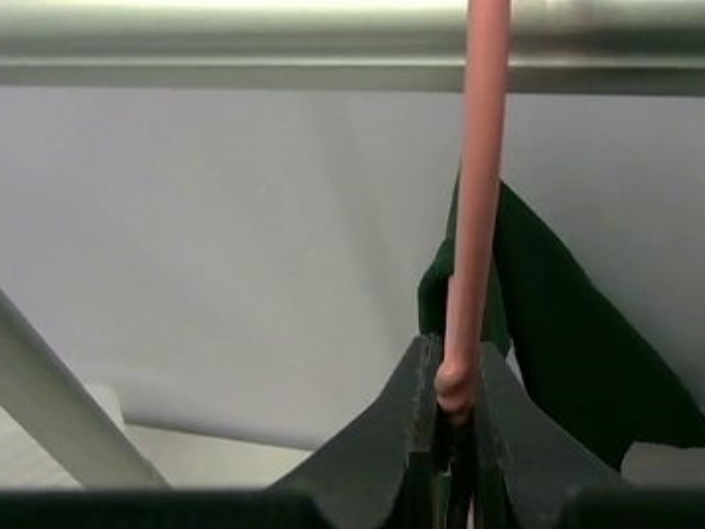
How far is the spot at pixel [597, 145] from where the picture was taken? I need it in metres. 0.352
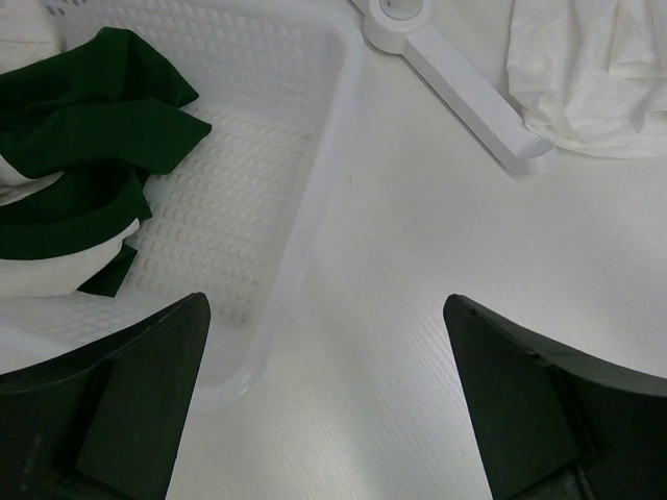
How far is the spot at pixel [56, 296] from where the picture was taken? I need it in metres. 0.295
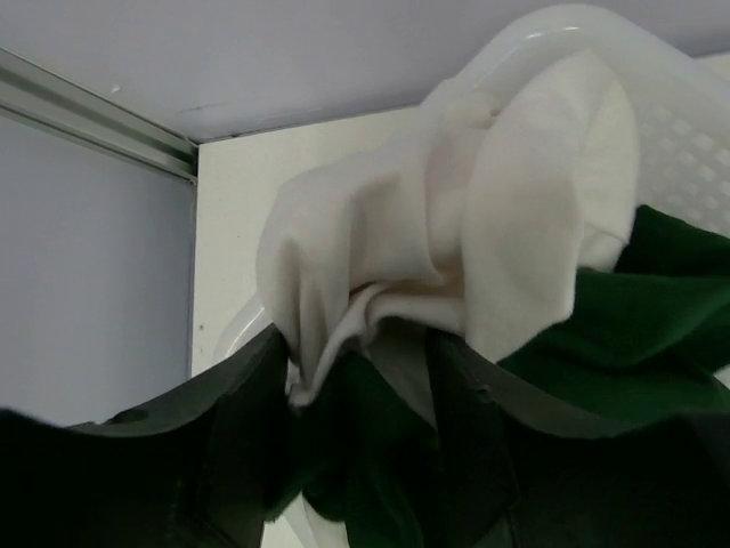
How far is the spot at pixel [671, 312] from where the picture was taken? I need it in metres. 0.165
